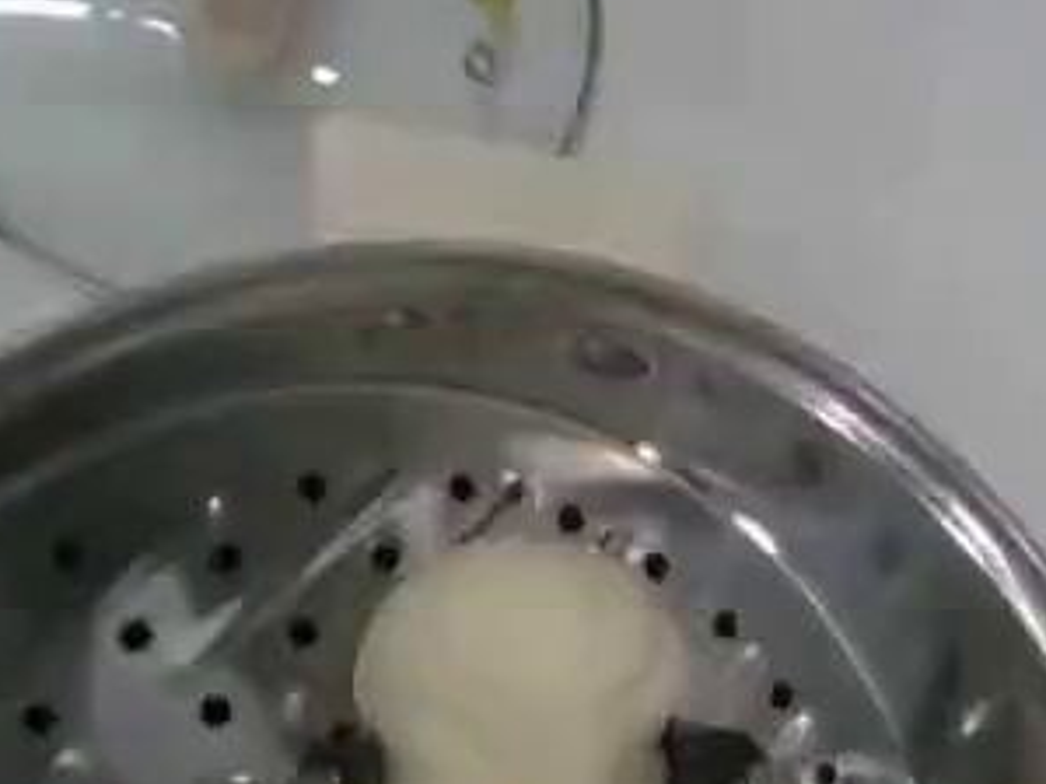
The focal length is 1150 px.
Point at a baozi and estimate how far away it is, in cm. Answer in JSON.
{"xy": [512, 694], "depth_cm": 20.5}
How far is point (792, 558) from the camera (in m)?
0.27
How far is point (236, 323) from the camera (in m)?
0.19
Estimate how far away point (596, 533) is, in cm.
26.9
